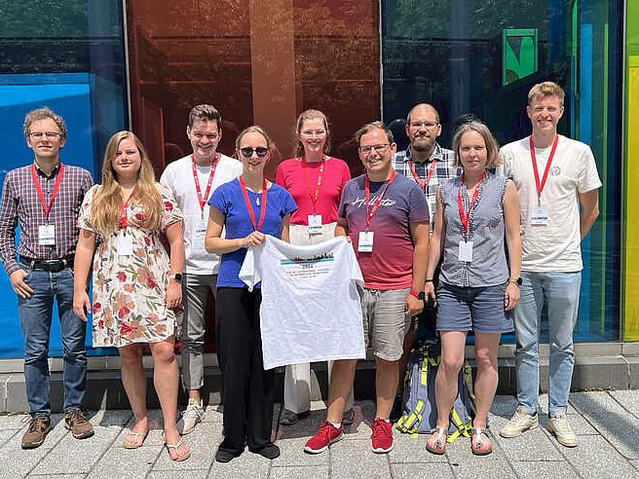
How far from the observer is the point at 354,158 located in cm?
500

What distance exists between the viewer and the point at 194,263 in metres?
4.20

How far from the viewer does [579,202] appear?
13.2 feet

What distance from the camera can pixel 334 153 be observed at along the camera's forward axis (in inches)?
195

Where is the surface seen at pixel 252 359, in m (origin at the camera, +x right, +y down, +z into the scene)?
(-0.40, 0.73, 3.73)

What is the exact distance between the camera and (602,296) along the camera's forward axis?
200 inches

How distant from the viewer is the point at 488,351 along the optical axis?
371 cm

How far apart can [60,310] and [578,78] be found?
4.36 metres

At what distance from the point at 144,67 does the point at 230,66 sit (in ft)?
2.19

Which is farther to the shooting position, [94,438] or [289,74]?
[289,74]

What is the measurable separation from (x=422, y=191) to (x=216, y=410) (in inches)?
87.6

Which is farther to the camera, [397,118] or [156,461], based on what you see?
[397,118]

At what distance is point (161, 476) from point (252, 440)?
0.56 meters

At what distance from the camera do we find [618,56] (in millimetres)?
4894

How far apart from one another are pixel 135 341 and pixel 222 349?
1.78ft

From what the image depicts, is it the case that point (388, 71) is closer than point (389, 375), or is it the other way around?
point (389, 375)

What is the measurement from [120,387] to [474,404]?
2580 millimetres

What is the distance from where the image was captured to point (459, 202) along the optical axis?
368 cm

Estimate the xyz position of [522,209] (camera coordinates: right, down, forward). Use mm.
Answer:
(1316, -193, 3908)

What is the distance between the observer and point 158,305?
378 cm

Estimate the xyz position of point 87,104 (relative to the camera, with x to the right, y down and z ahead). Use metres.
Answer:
(-1.85, -1.08, 4.91)
